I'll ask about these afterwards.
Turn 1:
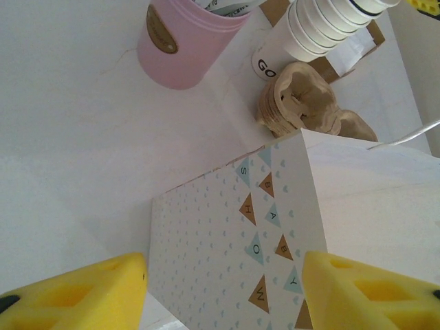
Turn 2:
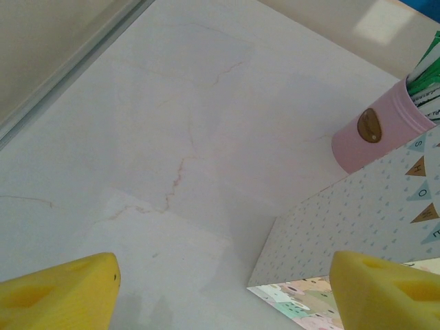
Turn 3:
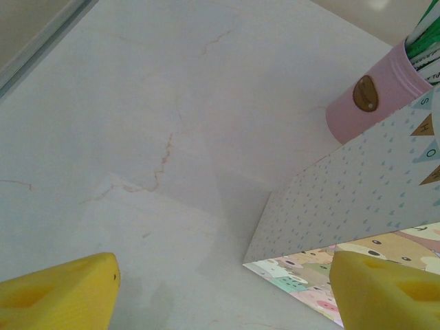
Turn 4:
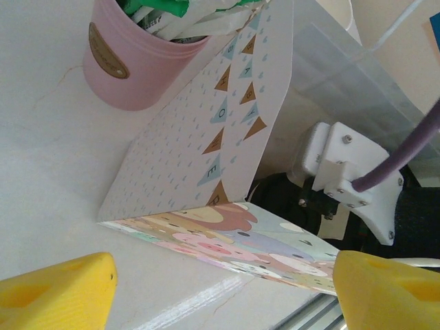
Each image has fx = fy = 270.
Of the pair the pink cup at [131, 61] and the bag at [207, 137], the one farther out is the pink cup.
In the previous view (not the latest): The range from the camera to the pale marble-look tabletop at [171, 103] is 38.5 centimetres.
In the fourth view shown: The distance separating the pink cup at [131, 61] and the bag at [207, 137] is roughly 15.0 centimetres.
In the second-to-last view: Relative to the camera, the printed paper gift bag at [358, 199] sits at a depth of 18.6 centimetres.
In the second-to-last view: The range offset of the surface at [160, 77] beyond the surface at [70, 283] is 32.8 centimetres.
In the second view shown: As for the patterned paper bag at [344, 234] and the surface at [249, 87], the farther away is the surface at [249, 87].
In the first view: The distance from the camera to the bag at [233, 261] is 15.9 centimetres.
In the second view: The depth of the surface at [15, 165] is 31.9 centimetres.
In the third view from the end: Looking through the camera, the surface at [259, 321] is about 32.1 centimetres away.
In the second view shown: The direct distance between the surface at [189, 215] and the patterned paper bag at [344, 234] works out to 19.7 centimetres.
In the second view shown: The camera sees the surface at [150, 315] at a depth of 29.1 centimetres.
